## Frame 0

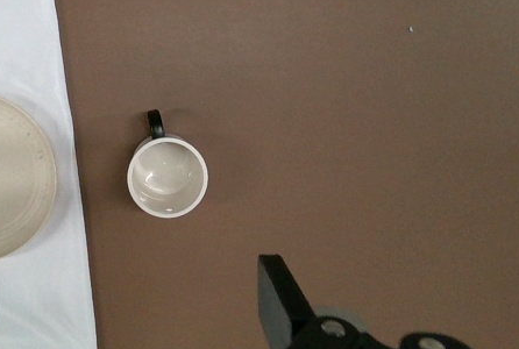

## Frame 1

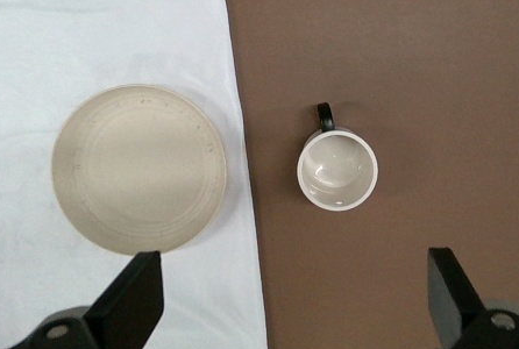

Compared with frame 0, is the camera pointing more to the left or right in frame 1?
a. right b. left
b.
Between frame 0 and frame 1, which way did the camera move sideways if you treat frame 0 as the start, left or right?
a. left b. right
a.
